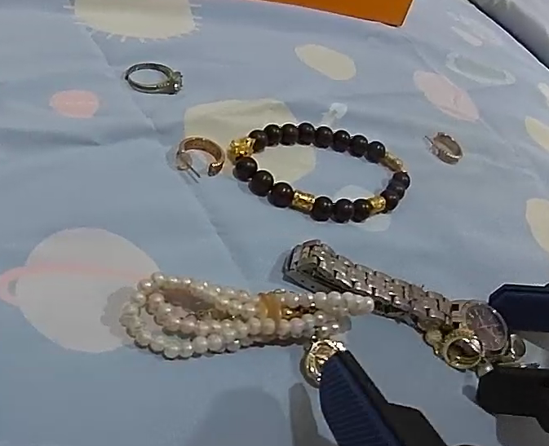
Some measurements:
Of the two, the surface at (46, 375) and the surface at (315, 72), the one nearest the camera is the surface at (46, 375).
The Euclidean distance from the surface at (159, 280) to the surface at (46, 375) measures 4.0cm.
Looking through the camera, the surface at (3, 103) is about 16.7cm away.
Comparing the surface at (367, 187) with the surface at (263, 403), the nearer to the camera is the surface at (263, 403).
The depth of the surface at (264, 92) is 22.1cm.
